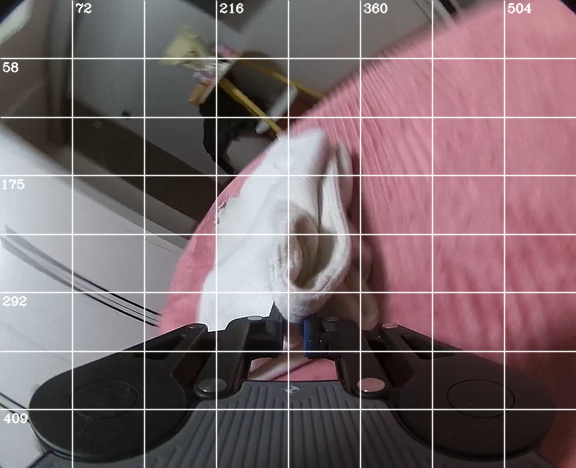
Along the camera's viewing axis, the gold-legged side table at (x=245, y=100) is 129.6 cm out.
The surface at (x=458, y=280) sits 12.3 cm from the camera.
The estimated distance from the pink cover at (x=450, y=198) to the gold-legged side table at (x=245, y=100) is 141.8 cm.
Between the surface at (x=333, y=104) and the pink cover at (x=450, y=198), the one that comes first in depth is the pink cover at (x=450, y=198).
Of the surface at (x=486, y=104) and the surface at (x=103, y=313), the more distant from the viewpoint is the surface at (x=103, y=313).
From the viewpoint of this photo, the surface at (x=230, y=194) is 50.9 cm away.
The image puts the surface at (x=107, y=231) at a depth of 116.9 cm.
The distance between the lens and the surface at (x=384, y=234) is 17.9 cm.
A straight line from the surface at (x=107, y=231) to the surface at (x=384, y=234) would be 143.0 cm long.
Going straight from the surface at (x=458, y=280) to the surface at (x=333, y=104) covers 29.4 cm.
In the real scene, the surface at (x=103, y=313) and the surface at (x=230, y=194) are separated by 104.9 cm, point to point.
